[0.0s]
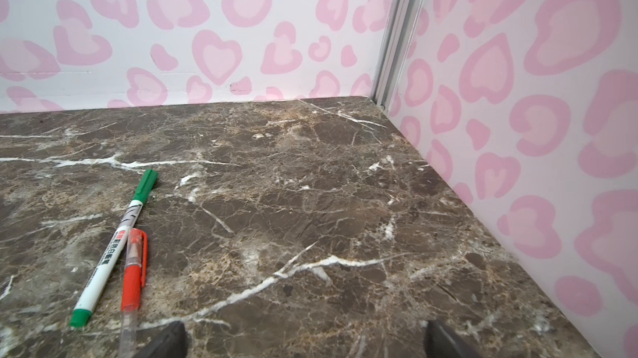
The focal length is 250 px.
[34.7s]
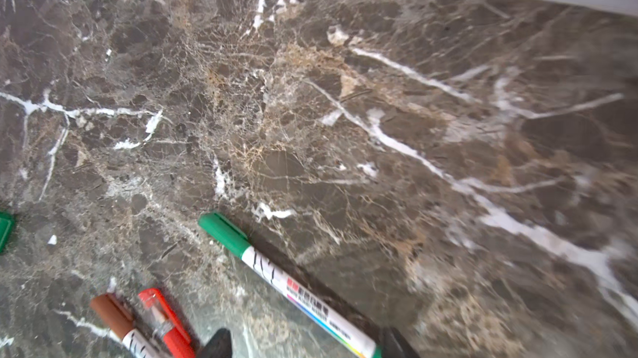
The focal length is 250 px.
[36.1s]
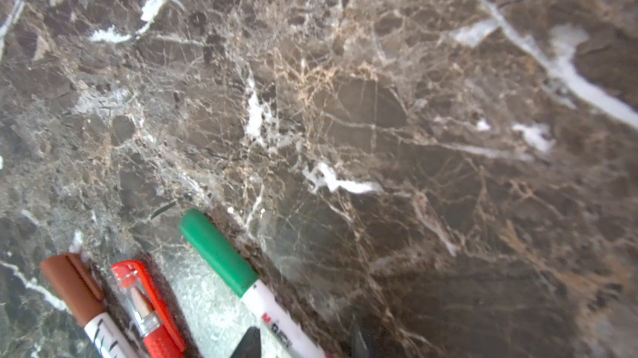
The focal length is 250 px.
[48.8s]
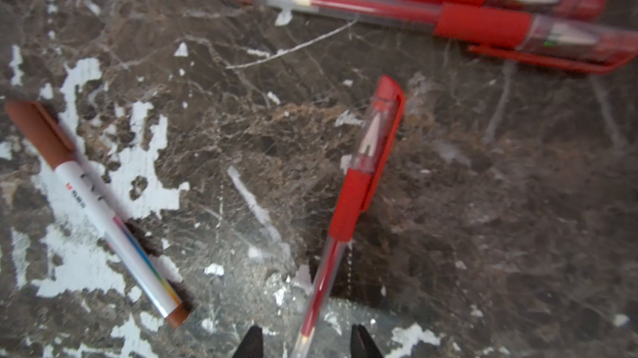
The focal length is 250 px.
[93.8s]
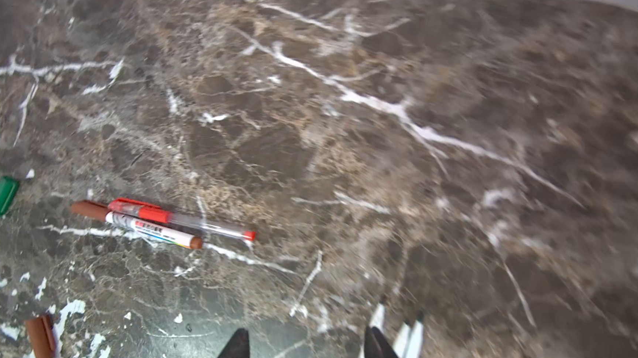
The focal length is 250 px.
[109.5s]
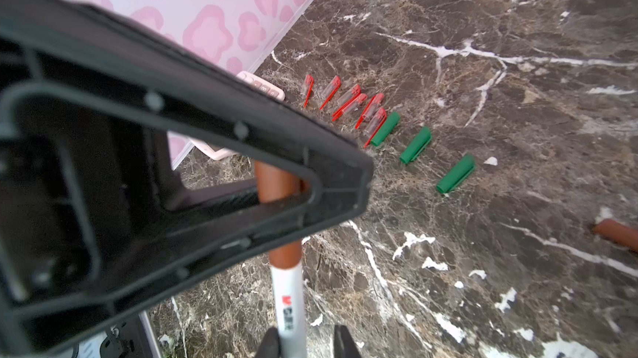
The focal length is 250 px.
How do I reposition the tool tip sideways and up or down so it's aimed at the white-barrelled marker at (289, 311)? Left by 0.4 centimeters / up by 1.5 centimeters.
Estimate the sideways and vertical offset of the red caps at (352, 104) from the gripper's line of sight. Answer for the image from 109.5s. Right by 6.6 centimeters / up by 2.3 centimeters.
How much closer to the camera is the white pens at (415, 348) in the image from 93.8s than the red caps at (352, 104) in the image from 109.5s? 14.0 centimeters.
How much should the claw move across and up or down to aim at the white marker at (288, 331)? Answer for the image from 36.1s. Left by 0.6 centimeters / down by 0.8 centimeters.
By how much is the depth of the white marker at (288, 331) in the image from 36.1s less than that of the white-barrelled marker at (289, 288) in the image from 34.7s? 5.2 centimeters.
